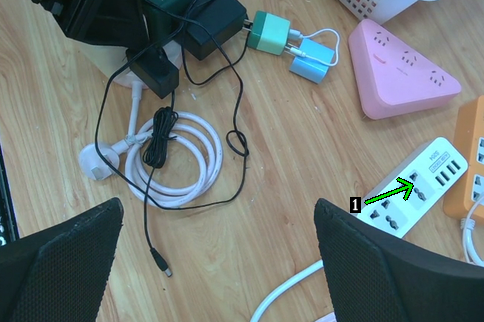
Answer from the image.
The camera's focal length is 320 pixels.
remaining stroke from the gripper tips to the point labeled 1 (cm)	12.6
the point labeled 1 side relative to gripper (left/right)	right
